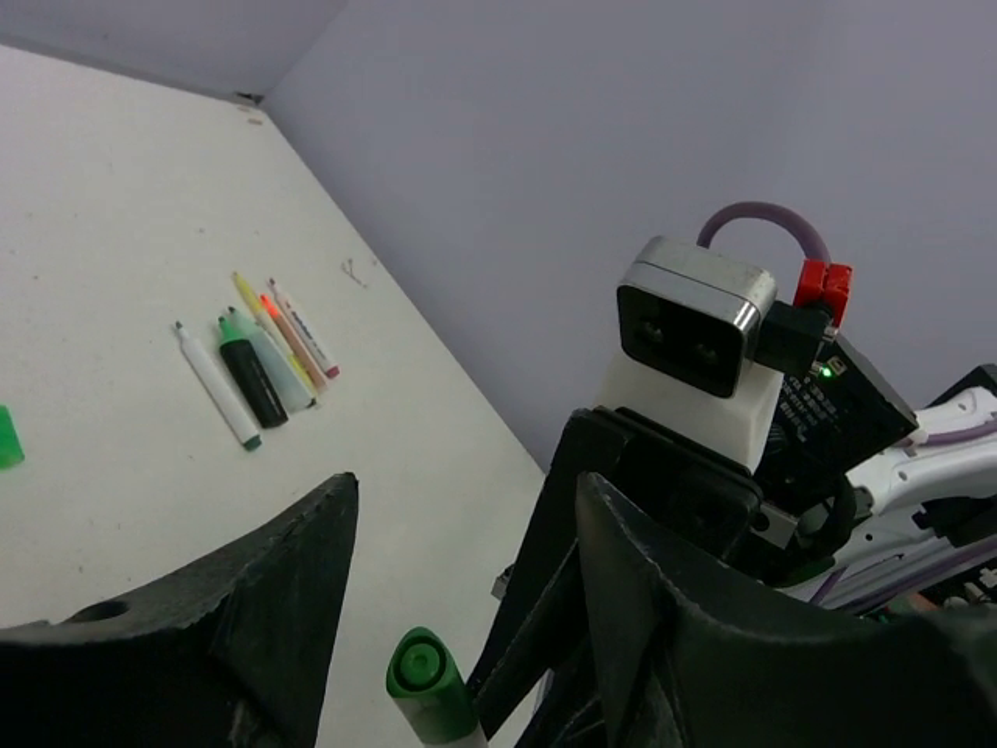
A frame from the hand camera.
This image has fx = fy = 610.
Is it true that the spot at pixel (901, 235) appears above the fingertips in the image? yes
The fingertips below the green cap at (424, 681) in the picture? no
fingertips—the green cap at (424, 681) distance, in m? 0.051
